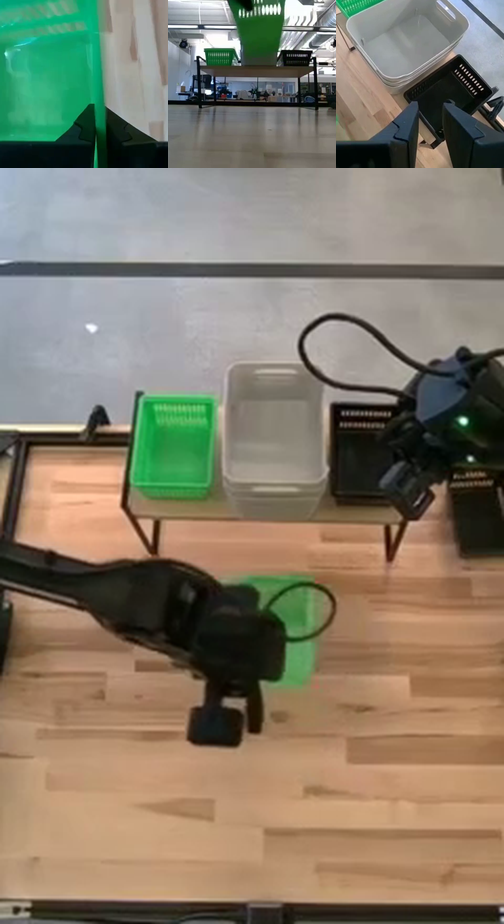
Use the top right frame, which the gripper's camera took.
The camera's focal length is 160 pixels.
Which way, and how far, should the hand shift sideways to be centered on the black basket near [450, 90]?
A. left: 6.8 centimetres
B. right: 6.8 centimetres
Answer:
B
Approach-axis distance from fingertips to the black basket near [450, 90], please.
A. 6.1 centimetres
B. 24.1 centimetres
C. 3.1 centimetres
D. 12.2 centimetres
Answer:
B
